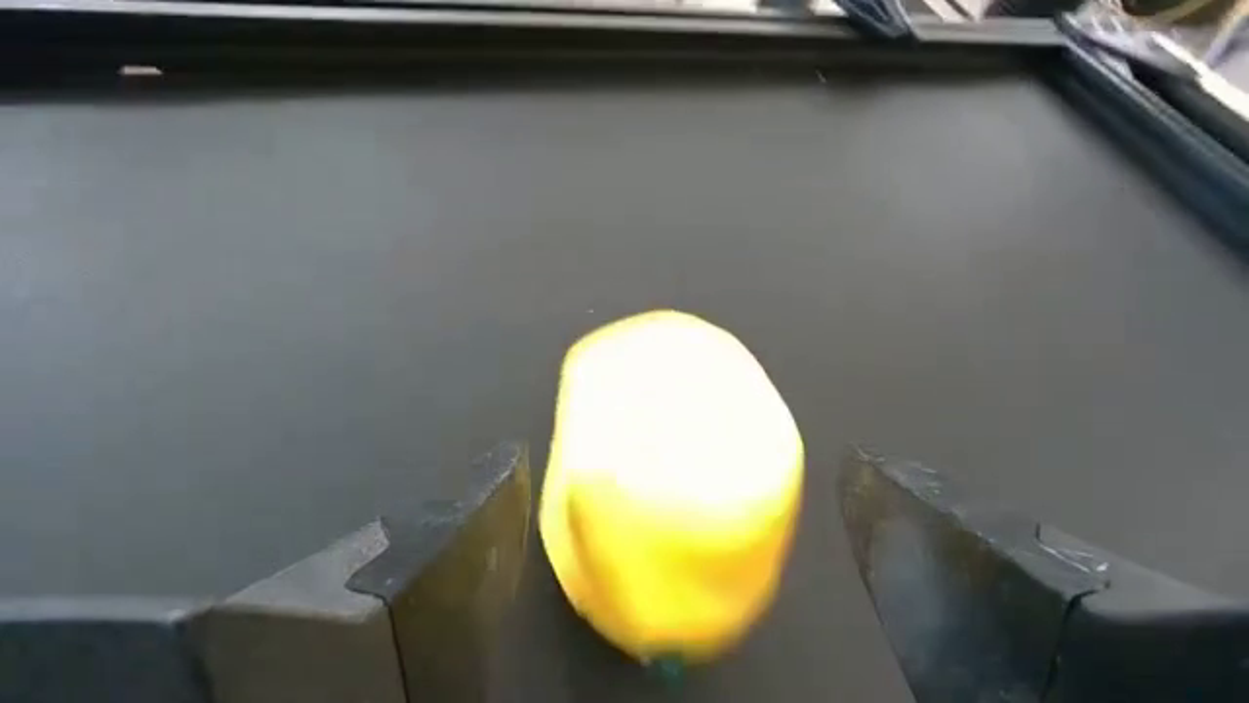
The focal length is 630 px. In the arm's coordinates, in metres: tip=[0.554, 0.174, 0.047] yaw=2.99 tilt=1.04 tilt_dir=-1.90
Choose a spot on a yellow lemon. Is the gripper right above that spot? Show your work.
Yellow lemon: at (674, 469)
Spot straight below the gripper: (688, 468)
Error right in the picture ≈ -0.003 m
Error up in the picture ≈ -0.001 m
Picture right, in the arm's axes = (cos(yaw), sin(yaw)) = (cos(2.99), sin(2.99)) = (-0.989, 0.151)
Picture up, in the arm's axes = (-sin(yaw), cos(yaw)) = (-0.151, -0.989)
Move = error right × picture right + error up × picture up = -0.003 × (-0.989, 0.151) + (-0.001) × (-0.151, -0.989) = (0.003, 0.001) m
Target = tip + move = (0.554, 0.174) + (0.003, 0.001) = (0.557, 0.175) m
Distance to move = √(0.003² + 0.001²) = 0.003 m
Lined up (within 0.02 m)? 0.003 < 0.02, so yes
